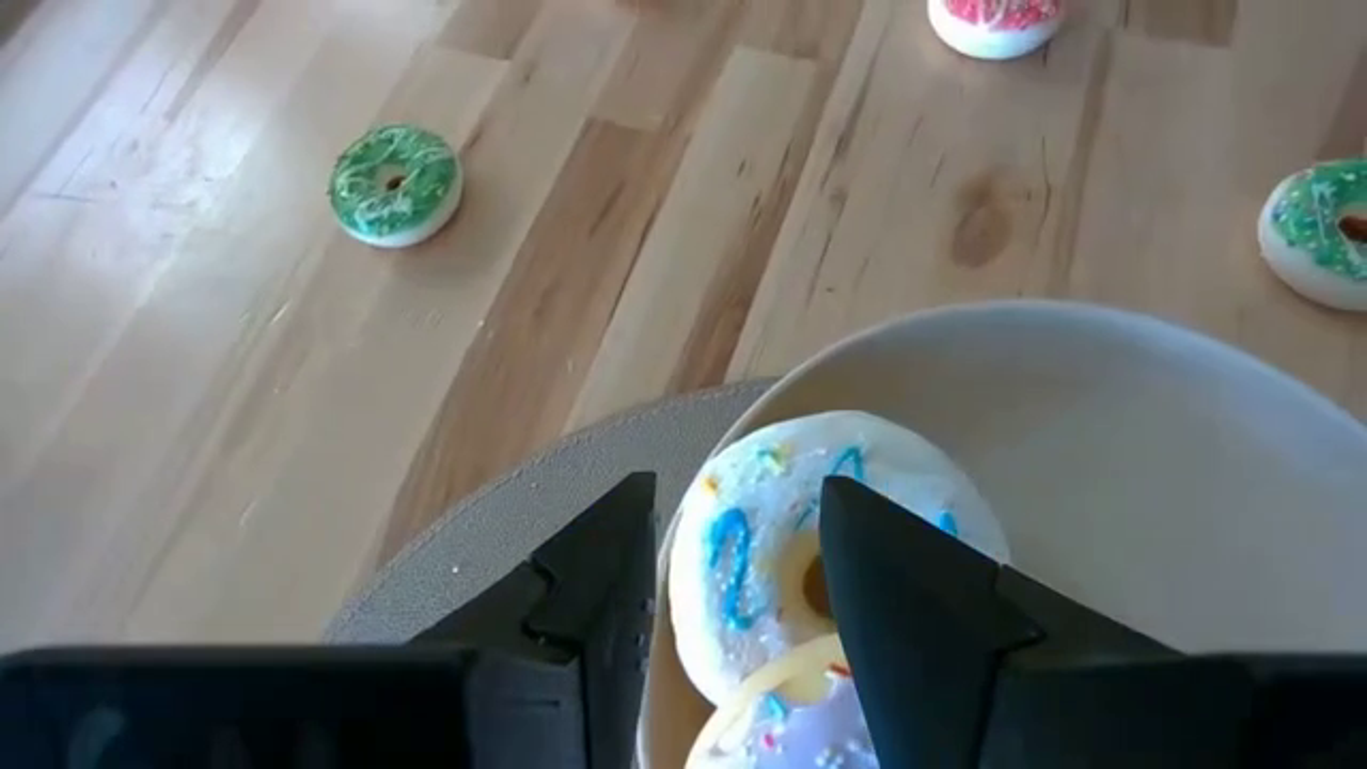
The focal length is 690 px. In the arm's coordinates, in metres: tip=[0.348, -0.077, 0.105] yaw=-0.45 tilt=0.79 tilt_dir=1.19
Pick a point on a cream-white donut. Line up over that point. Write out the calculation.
Cream-white donut: at (772, 532)
Going straight down, the gripper lands at: (750, 571)
Gap right in the image: about 0.006 m
Gap up in the image: about 0.008 m
Image right, in the arm's axes = (cos(yaw), sin(yaw)) = (cos(-0.45), sin(-0.45)) = (0.900, -0.435)
Image up, in the arm's axes = (-sin(yaw), cos(yaw)) = (0.435, 0.900)
Move = gap right * image right + gap up * image up = 0.006 * (0.900, -0.435) + 0.008 * (0.435, 0.900) = (0.009, 0.005) m
New position = tip + move = (0.348, -0.077) + (0.009, 0.005) = (0.357, -0.072) m
Distance to move = sqrt(0.009^2 + 0.005^2) = 0.010 m
Lined up before moving (within 0.02 m)? 0.010 < 0.02, so yes
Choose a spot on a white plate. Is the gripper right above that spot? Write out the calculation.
White plate: at (1156, 428)
Going straight down, the gripper lands at: (750, 571)
Gap right in the image: about 0.113 m
Gap up in the image: about 0.041 m
Image right, in the arm's axes = (cos(yaw), sin(yaw)) = (cos(-0.45), sin(-0.45)) = (0.900, -0.435)
Image up, in the arm's axes = (-sin(yaw), cos(yaw)) = (0.435, 0.900)
Move = gap right * image right + gap up * image up = 0.113 * (0.900, -0.435) + 0.041 * (0.435, 0.900) = (0.120, -0.012) m
New position = tip + move = (0.348, -0.077) + (0.120, -0.012) = (0.468, -0.089) m
Distance to move = sqrt(0.120^2 + (-0.012)^2) = 0.121 m
Lined up (within 0.02 m)? 0.121 >= 0.02, so no
